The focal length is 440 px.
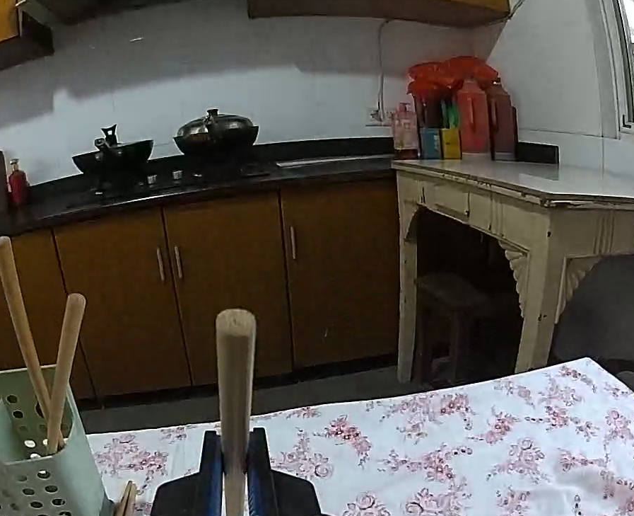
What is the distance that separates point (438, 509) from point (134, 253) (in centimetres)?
126.7

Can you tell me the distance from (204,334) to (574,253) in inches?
46.79

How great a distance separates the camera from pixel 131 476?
338 millimetres

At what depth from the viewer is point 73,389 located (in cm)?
140.3

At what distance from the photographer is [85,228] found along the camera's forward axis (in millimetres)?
1279

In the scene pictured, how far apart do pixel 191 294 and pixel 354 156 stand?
3.354 feet

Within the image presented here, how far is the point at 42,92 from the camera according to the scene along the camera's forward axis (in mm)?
1596

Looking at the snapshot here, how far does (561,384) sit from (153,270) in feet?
4.077

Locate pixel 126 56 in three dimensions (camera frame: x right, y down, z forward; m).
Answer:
(-0.784, -0.929, 1.663)

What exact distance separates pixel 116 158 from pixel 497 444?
1438mm

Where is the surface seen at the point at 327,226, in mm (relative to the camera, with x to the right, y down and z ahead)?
(37, -105, 1476)

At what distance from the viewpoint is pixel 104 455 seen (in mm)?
364

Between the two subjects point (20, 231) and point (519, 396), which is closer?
point (519, 396)

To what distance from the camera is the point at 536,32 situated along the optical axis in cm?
153.4

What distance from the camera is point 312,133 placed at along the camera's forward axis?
1.945 metres

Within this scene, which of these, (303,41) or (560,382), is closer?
(560,382)

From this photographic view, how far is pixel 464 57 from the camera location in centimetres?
191.3

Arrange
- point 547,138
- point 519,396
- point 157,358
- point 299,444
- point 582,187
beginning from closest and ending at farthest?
point 299,444 < point 519,396 < point 582,187 < point 157,358 < point 547,138

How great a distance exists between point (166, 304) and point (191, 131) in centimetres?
63.7

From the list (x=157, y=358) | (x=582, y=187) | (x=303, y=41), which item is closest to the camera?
(x=582, y=187)

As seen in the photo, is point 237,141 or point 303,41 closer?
point 237,141

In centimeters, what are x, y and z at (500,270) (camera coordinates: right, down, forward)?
(64.1, 2.0, 143.2)

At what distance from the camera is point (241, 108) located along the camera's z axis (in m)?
1.845
